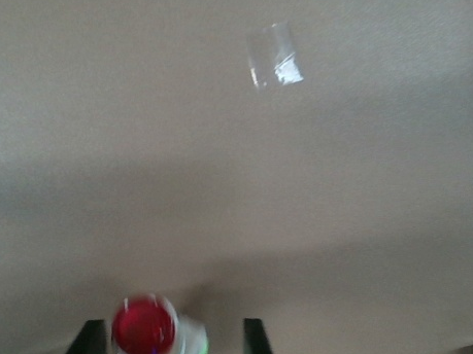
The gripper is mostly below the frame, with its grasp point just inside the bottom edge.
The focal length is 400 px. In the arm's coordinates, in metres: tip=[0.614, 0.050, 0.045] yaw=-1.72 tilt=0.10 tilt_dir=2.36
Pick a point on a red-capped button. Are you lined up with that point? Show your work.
Red-capped button: pixel (144, 330)
Where the gripper would land: (177, 330)
Offset right in the image ≈ -0.013 m
Offset up in the image ≈ 0.002 m
Image right, in the arm's axes = (cos(yaw), sin(yaw)) = (cos(-1.72), sin(-1.72)) = (-0.149, -0.989)
Image up, in the arm's axes = (-sin(yaw), cos(yaw)) = (0.989, -0.149)
Move = offset right × image right + offset up × image up = -0.013 × (-0.149, -0.989) + 0.002 × (0.989, -0.149) = (0.004, 0.013) m
Target = tip + move = (0.614, 0.050) + (0.004, 0.013) = (0.618, 0.063) m
Distance to move = √(0.004² + 0.013²) = 0.014 m
Lined up (within 0.02 m)? 0.014 < 0.02, so yes
